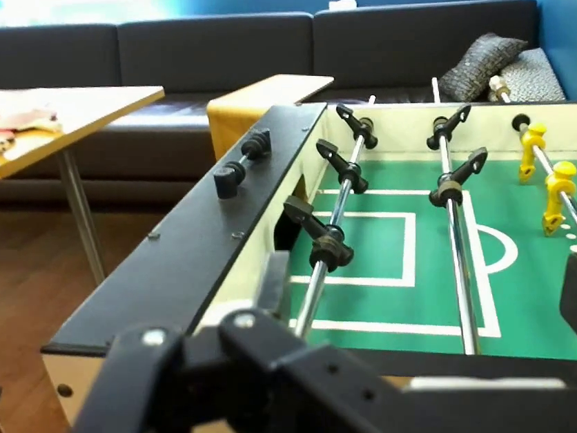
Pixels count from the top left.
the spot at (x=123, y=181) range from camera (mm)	2723
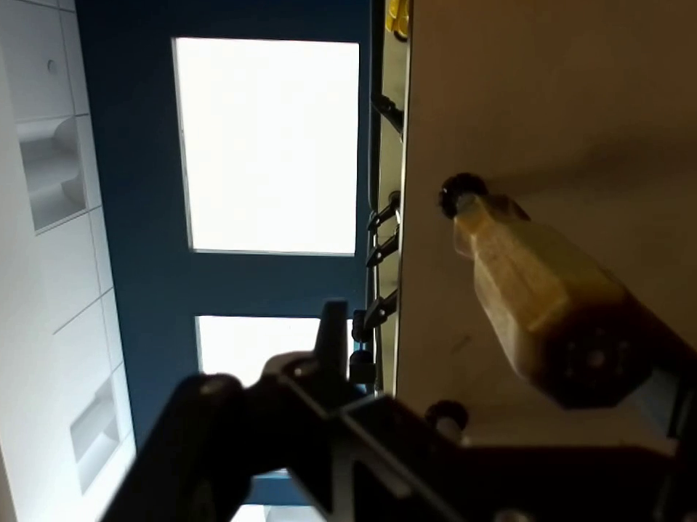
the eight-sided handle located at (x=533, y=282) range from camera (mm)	132
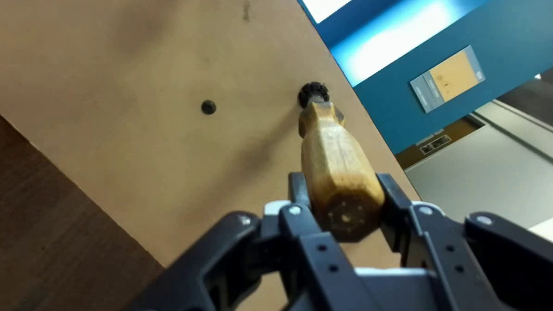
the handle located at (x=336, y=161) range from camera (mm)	152
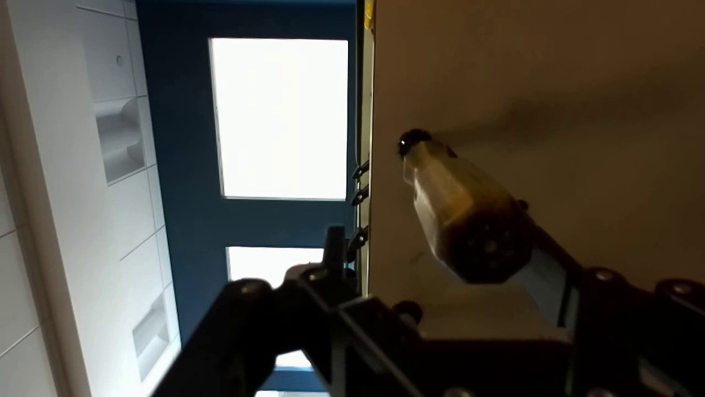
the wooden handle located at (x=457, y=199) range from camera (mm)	135
